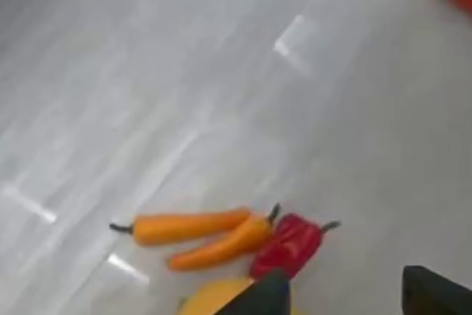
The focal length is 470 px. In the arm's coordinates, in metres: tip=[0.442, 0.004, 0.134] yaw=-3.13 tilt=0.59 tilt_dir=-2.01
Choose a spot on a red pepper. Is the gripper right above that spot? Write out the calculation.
Red pepper: at (293, 244)
Where the gripper would land: (247, 294)
Error right in the picture ≈ 0.018 m
Error up in the picture ≈ 0.023 m
Picture right, in the arm's axes = (cos(yaw), sin(yaw)) = (cos(-3.13), sin(-3.13)) = (-1.000, -0.012)
Picture up, in the arm's axes = (-sin(yaw), cos(yaw)) = (0.012, -1.000)
Move = error right × picture right + error up × picture up = 0.018 × (-1.000, -0.012) + 0.023 × (0.012, -1.000) = (-0.018, -0.023) m
New position = tip + move = (0.442, 0.004) + (-0.018, -0.023) = (0.424, -0.019) m
Length of the move = √((-0.018)² + (-0.023)²) = 0.029 m
Lined up (within 0.02 m)? 0.029 ≥ 0.02, so no
